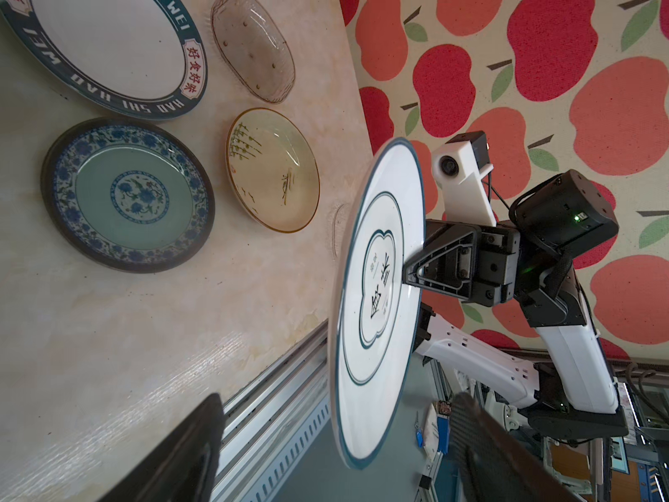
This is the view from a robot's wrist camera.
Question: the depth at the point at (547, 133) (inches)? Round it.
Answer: 22 inches

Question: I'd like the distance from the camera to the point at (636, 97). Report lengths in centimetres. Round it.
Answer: 48 centimetres

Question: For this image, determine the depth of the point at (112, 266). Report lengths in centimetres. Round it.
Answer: 27 centimetres

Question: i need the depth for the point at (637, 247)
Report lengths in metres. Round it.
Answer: 0.54 metres

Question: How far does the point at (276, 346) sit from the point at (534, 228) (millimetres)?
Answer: 363 millimetres

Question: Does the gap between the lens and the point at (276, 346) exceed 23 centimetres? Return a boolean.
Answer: true

